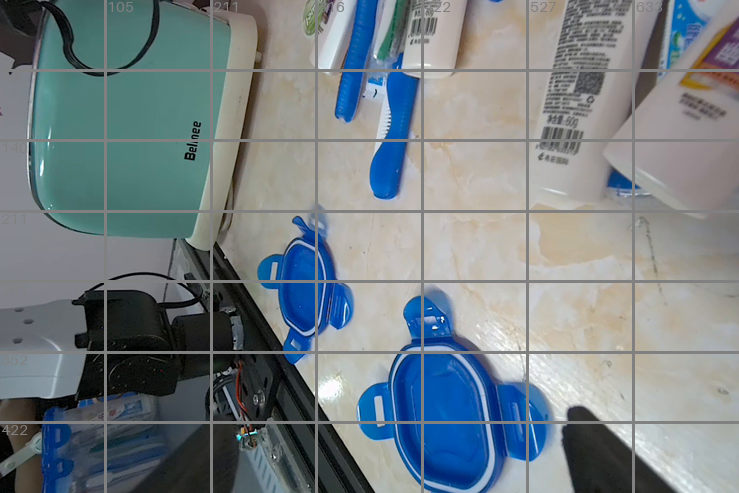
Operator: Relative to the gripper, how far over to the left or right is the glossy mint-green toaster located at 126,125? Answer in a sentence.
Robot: The lateral offset of the glossy mint-green toaster located at 126,125 from the gripper fingertips is 28.5 cm left.
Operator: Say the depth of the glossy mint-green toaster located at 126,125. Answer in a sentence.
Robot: Measured from the camera, the glossy mint-green toaster located at 126,125 is 39.5 cm away.
